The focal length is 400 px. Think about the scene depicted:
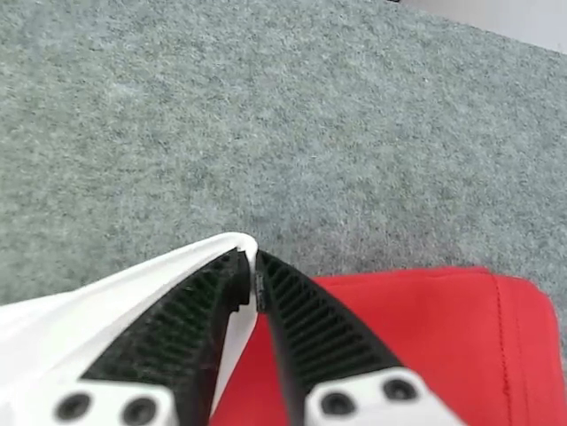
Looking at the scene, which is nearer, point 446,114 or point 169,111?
point 169,111

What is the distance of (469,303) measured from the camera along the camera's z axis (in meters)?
0.17

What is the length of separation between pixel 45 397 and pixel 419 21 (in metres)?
0.28

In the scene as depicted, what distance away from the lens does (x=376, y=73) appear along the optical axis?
23.6cm

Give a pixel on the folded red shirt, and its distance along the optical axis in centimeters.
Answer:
[416,319], 16.5 centimeters

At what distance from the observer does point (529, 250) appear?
0.23 m

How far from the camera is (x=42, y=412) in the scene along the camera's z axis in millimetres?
71

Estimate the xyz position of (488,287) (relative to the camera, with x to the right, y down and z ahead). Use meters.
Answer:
(0.088, 0.033, 0.170)

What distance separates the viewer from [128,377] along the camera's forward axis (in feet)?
0.27

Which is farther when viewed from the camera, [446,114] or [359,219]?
[446,114]

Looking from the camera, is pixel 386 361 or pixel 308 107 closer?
pixel 386 361

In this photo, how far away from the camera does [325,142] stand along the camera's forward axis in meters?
0.21

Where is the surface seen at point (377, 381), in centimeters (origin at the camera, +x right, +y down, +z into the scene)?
(2.0, 3.4, 8.0)

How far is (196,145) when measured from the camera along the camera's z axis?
0.623 feet

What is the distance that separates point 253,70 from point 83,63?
8.2 cm

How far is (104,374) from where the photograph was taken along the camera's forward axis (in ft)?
0.27

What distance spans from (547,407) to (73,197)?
0.674 feet

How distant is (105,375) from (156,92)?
0.14m
